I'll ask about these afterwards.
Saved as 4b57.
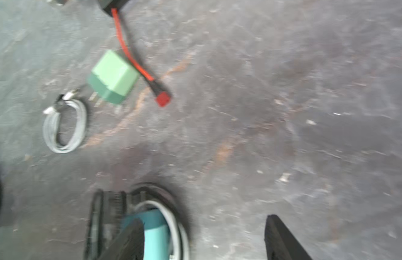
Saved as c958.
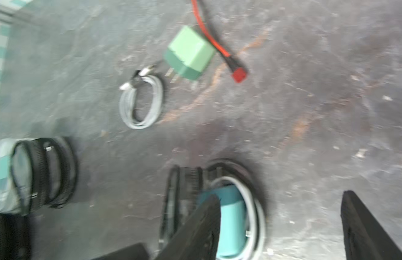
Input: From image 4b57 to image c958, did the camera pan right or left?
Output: Left
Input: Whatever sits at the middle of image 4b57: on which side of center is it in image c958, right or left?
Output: Right
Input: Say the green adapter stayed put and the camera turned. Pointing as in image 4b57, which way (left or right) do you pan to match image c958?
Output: Left
